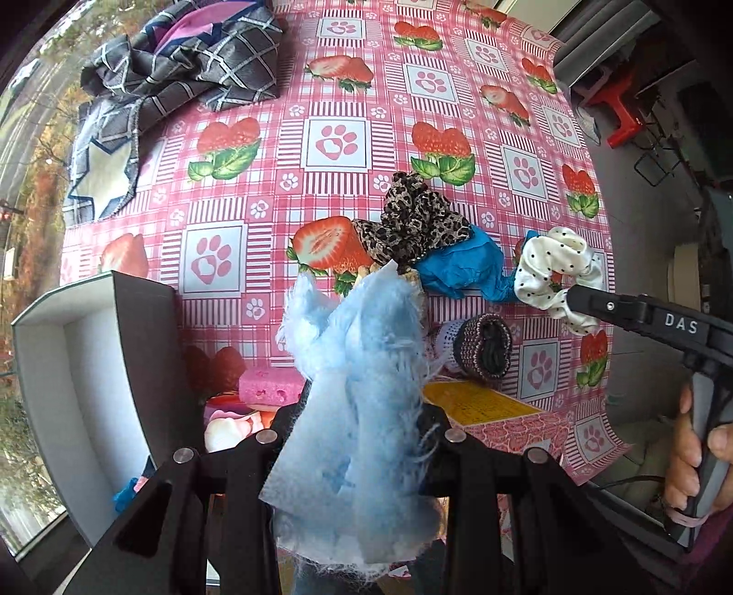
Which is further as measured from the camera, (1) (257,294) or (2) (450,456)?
(1) (257,294)

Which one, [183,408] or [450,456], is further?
[183,408]

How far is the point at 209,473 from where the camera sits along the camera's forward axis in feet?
0.21

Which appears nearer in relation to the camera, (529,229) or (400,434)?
(400,434)

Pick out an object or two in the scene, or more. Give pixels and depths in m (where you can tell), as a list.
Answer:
- leopard-print scrunchie (412, 224): 0.234 m
- dark knitted roll (485, 341): 0.215 m
- table (339, 142): 0.265 m
- bright blue cloth (458, 270): 0.247 m
- pink sponge (265, 387): 0.214 m
- open box (68, 366)

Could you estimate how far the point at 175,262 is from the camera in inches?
9.54

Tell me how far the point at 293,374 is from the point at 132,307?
0.490ft

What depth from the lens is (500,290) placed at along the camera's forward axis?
25.3 cm

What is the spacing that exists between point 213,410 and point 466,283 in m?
0.24

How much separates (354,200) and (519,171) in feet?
0.75

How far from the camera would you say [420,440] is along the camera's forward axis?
0.249 feet

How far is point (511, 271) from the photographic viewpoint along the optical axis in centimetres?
28.8

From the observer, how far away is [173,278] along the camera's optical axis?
0.796 feet

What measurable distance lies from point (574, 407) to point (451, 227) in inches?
12.59

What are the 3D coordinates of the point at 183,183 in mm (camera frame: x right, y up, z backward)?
(-193, 140, -242)

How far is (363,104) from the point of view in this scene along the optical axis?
0.27 m

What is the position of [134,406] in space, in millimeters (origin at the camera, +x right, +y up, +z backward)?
(-157, -66, -142)

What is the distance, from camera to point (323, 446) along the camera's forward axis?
0.07 meters
